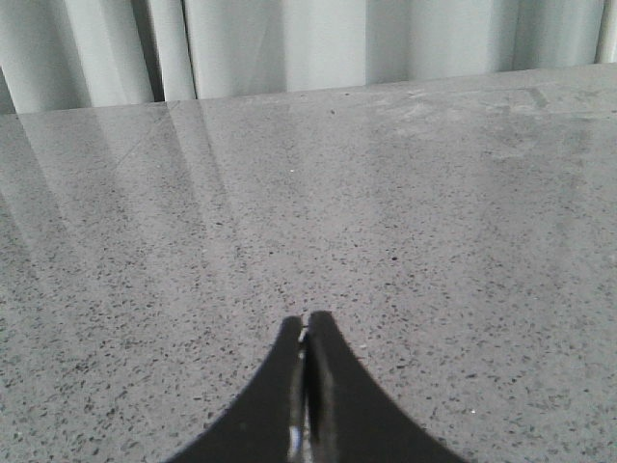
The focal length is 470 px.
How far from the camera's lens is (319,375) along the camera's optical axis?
0.09m

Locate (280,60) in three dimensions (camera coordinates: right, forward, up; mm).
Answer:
(-33, 632, 212)

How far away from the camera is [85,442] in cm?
18.4

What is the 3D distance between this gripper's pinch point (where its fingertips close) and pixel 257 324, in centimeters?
12.3

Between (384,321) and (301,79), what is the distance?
18.94 inches

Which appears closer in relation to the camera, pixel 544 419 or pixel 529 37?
pixel 544 419

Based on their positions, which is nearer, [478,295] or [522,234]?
[478,295]

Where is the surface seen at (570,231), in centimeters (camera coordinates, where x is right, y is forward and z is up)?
(15.6, 28.3, -0.6)

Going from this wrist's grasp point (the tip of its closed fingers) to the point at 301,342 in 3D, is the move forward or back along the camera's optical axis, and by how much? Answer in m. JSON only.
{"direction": "back", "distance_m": 0.020}

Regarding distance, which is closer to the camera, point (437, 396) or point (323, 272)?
point (437, 396)

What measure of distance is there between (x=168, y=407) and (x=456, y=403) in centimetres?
11.5

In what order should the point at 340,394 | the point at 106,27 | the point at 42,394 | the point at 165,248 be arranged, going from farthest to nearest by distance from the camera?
the point at 106,27 → the point at 165,248 → the point at 42,394 → the point at 340,394

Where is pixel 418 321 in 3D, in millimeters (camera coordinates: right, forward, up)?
(54, 226, -48)

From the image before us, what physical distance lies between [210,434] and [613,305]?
0.22m

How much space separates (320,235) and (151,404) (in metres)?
0.14

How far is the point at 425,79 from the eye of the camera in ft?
2.11

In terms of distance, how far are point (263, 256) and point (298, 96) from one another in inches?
14.72

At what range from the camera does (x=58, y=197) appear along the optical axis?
0.40 meters

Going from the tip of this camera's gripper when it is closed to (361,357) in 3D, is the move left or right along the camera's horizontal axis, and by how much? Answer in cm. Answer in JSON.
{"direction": "right", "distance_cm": 2.2}

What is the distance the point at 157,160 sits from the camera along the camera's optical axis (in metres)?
0.46

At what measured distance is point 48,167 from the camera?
1.521 feet

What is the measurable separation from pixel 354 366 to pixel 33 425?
0.17m

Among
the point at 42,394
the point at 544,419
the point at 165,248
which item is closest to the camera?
the point at 544,419

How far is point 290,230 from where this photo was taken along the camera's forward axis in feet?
1.03

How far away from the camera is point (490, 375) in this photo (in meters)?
0.20

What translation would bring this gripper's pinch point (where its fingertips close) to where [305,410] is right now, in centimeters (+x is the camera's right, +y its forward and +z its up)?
(-0.3, -3.1, -0.2)

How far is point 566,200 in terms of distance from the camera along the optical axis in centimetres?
31.6
